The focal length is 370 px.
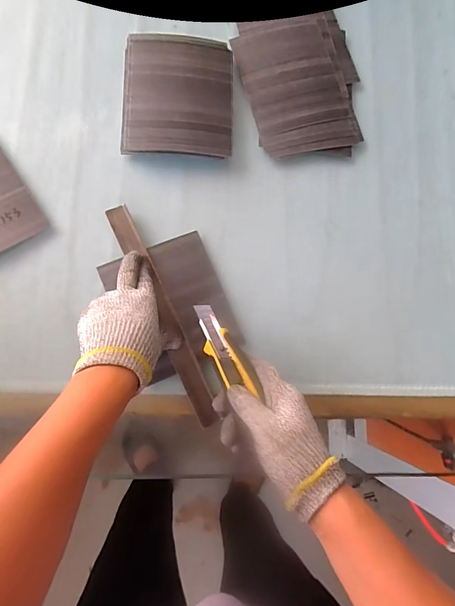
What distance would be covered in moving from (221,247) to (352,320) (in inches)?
7.91

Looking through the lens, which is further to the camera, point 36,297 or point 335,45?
point 335,45

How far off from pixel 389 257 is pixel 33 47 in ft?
1.825

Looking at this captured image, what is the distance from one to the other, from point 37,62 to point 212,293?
38.8cm

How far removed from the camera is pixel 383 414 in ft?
1.588

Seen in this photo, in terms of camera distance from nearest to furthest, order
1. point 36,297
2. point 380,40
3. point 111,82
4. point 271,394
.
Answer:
point 271,394 → point 36,297 → point 111,82 → point 380,40

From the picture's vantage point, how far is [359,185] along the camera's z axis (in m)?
0.523

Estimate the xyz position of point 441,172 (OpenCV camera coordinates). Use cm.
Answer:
(31.0, -19.0, 53.6)

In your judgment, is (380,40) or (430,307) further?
(380,40)

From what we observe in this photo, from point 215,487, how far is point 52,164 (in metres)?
1.065

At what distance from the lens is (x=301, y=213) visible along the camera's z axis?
1.656ft

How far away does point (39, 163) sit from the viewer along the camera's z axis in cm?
47.6

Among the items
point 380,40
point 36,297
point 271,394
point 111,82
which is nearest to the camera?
point 271,394

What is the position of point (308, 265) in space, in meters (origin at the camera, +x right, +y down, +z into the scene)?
(0.109, -0.052, 0.502)

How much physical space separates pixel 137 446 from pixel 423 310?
961mm

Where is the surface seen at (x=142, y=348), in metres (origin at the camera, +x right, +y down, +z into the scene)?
(-0.078, 0.042, 0.342)

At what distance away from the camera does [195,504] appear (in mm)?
1150

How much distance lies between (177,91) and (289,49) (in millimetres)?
179

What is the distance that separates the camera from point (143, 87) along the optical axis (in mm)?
473

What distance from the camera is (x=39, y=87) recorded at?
1.609 feet

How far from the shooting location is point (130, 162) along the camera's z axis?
49.2 cm

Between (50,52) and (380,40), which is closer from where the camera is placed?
(50,52)

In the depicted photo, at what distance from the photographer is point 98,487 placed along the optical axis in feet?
3.664
